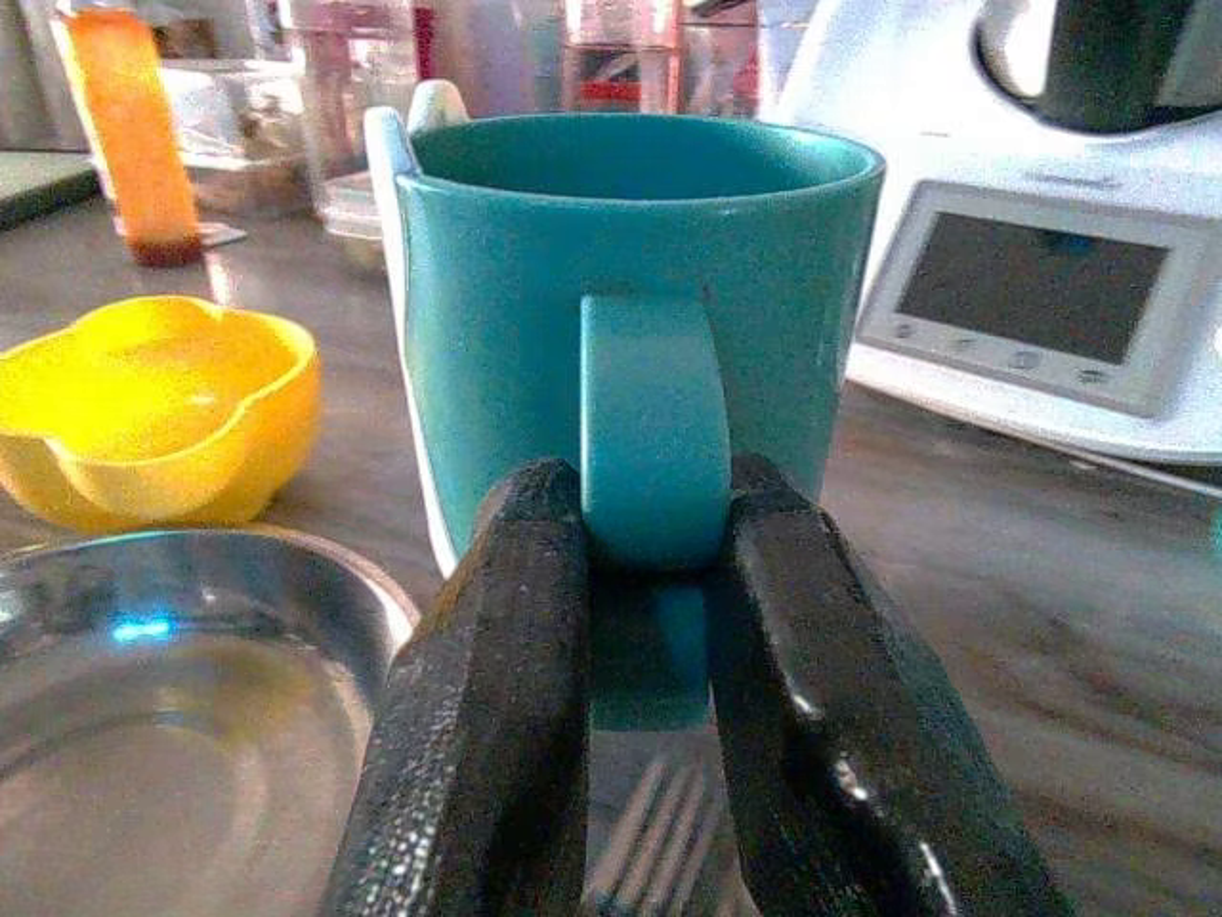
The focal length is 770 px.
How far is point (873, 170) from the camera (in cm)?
11.9
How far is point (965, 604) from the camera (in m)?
0.24
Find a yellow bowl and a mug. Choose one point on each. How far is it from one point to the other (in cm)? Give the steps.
Yellow bowl: at (167, 409), depth ~ 30.5 cm
Mug: at (625, 291), depth ~ 9.4 cm
Difference across the image ~ 17.8 cm
Depth difference = 30.5 - 9.4 = 21.1 cm
Total distance = sqrt(difference across the image**2 + depth difference**2) = sqrt(17.8**2 + 21.1**2) = 27.6 cm
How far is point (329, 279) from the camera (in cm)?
53.7
